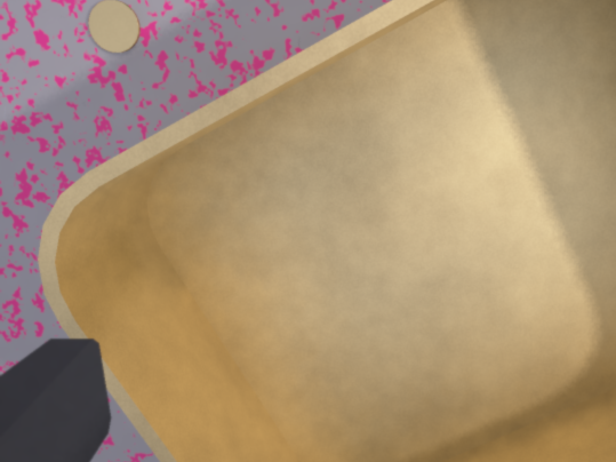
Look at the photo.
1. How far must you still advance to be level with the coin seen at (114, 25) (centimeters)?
The coin seen at (114, 25) is 18.0 centimeters ahead.
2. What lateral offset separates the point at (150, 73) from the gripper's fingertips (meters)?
0.102 meters to the left to line up with the point at (150, 73).
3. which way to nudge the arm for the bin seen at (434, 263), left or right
For the bin seen at (434, 263), it's right.
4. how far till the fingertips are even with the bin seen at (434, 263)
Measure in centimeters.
That'd be 17.4 centimeters.
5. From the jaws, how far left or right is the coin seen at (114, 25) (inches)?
4.5 inches to the left or so.
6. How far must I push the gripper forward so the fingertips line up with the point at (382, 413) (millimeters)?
Around 173 millimeters forward.
